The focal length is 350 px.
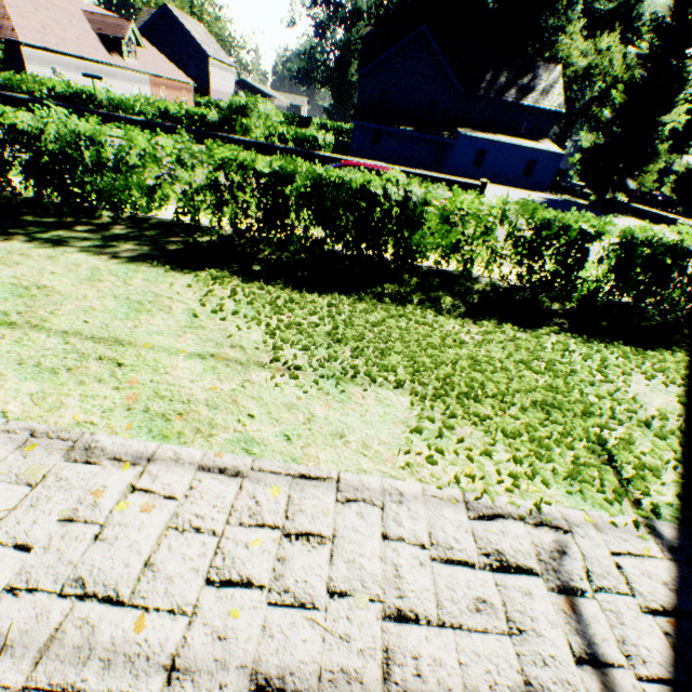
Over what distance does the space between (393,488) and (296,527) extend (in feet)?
2.90

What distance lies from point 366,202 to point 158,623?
6363mm

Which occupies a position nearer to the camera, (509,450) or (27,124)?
(509,450)

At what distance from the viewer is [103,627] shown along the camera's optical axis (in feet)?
6.32

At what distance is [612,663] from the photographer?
218 cm

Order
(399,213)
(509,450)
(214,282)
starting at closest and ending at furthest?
(509,450), (214,282), (399,213)

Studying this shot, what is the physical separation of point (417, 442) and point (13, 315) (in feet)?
16.2

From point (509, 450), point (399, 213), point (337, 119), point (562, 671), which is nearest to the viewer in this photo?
point (562, 671)

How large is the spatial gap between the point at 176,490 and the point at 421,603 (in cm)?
193

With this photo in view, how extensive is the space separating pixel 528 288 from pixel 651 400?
311cm

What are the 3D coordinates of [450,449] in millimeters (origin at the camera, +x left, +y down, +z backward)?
(-1050, 1039, -3482)

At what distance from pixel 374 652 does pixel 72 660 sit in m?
1.61

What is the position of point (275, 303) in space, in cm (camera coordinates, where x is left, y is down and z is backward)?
(109, -66, -534)

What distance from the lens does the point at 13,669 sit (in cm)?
174

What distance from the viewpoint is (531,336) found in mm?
5801

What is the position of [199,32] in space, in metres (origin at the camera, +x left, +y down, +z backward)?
(20.44, -43.68, -48.28)

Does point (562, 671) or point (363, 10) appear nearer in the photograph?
point (562, 671)

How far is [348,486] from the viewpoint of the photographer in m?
2.93

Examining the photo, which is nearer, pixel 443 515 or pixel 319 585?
pixel 319 585

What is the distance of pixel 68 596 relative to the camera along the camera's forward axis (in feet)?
6.61

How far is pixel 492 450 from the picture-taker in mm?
3541

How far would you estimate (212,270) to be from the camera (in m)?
5.95

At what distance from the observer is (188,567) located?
224cm
